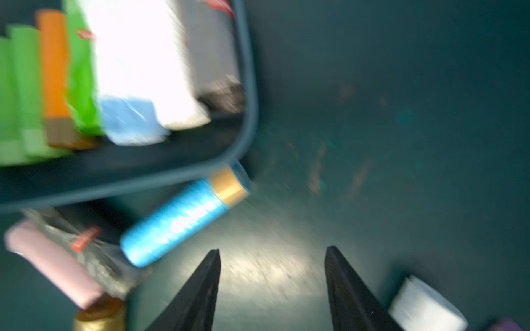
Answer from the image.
- the blue roll seen at (208, 197) forward separation from the gripper tips along the approach axis: 94 mm.
- the pink roll seen at (69, 269) range from camera: 220 mm.
- forward distance from the jaw tips along the approach axis to the white roll seen at (422, 311): 34 mm.
- the blue roll seen at (208, 197) sideways correction: 63 mm left.
- fingers-to-white roll seen at (422, 311) vertical offset, gripper frame: 106 mm down.
- sideways alignment to the white roll seen at (422, 311): 142 mm right.
